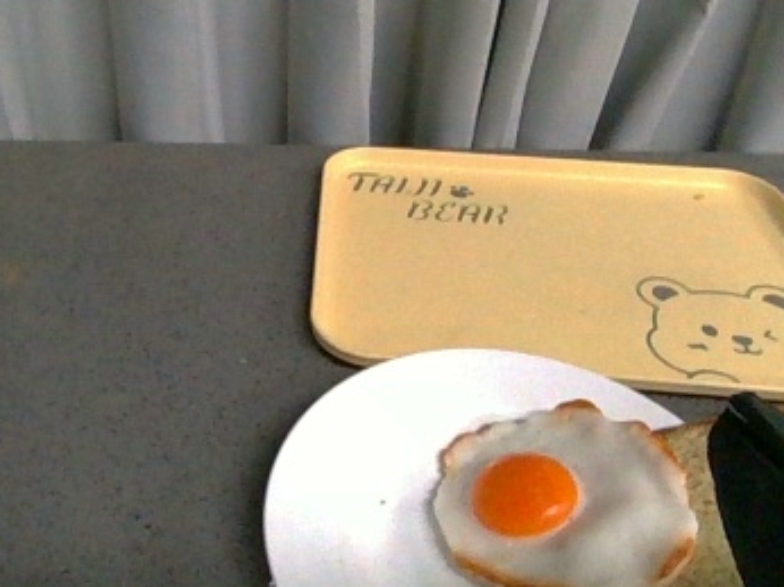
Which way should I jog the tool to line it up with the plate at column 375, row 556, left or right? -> right
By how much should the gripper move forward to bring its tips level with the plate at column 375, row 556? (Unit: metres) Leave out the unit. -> 0.177
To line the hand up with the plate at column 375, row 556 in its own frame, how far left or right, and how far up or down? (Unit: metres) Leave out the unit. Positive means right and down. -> (0.039, 0.235)
